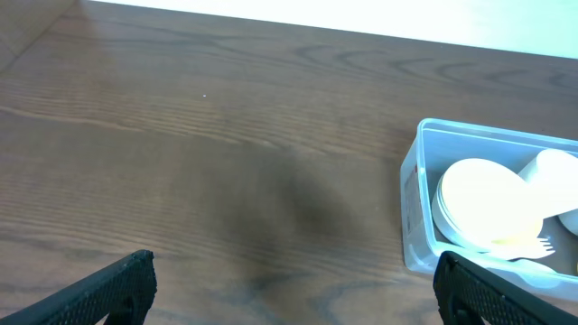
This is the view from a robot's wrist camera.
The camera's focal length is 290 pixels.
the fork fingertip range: 412 mm
